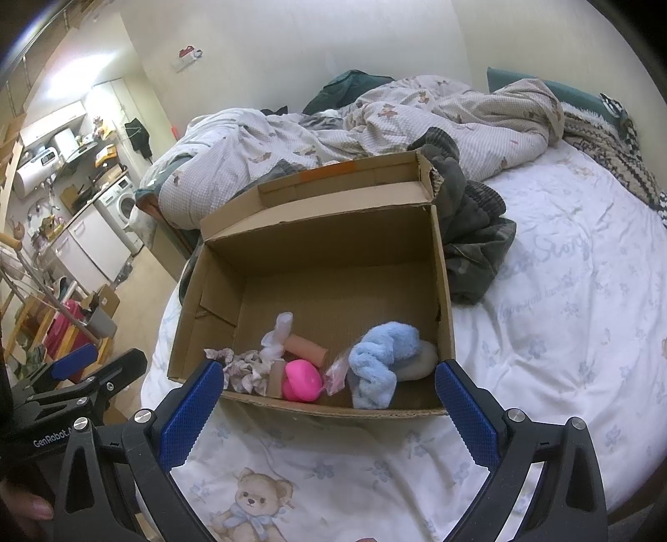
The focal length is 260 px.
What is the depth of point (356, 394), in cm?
21.9
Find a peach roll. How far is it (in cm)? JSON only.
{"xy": [306, 348], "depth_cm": 30.0}
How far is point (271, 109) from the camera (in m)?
1.340
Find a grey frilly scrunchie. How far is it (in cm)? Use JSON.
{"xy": [241, 368], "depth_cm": 28.3}
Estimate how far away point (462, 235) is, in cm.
28.8
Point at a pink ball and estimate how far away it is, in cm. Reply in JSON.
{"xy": [300, 380], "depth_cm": 25.6}
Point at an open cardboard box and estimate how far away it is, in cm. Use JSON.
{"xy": [325, 233], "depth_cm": 27.6}
